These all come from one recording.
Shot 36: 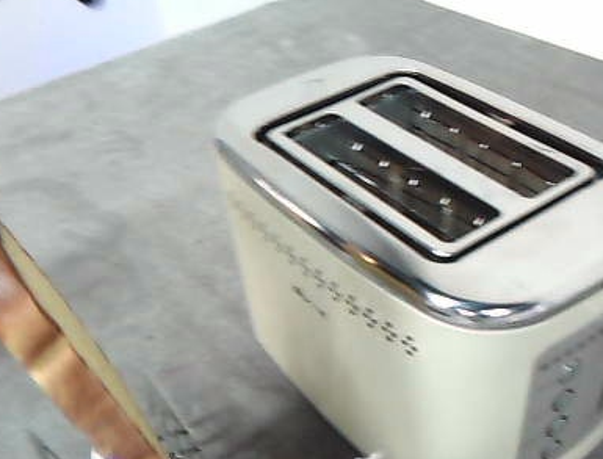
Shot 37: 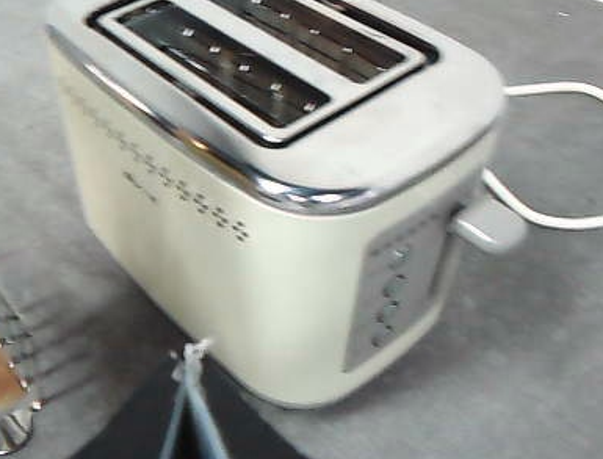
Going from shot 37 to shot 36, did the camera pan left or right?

Left

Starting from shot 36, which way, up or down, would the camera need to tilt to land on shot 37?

Down

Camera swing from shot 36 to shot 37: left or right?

Right

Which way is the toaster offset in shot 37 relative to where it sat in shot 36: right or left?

Left

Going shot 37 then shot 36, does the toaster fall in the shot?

Yes

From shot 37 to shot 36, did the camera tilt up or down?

Up

